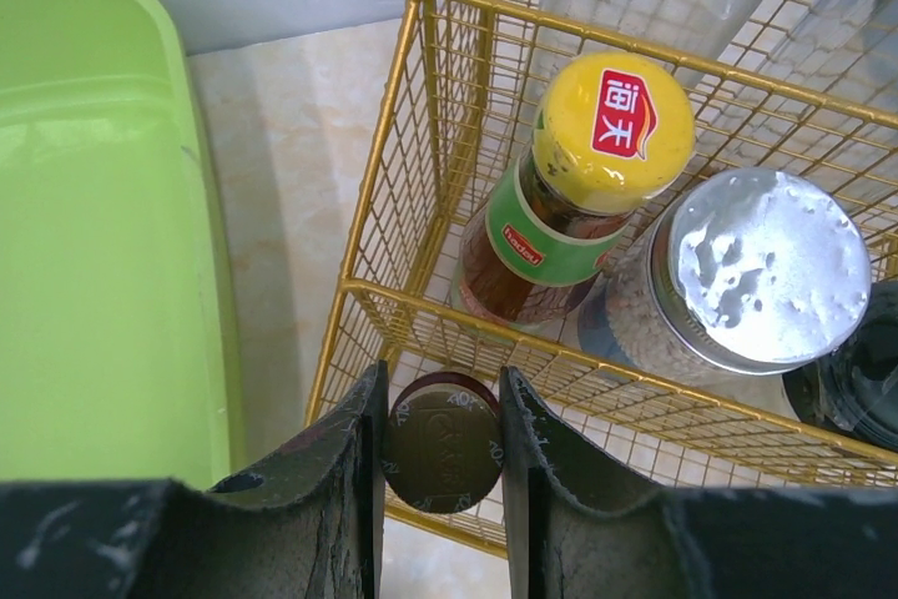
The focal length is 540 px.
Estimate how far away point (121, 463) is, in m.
0.309
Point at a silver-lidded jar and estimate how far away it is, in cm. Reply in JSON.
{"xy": [746, 267], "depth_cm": 14.4}
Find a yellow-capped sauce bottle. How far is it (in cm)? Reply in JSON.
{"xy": [584, 175], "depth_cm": 10.8}
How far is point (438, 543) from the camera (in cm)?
7.7
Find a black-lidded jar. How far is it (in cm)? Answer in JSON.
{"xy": [894, 376], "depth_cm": 17.3}
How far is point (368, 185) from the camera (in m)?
0.164
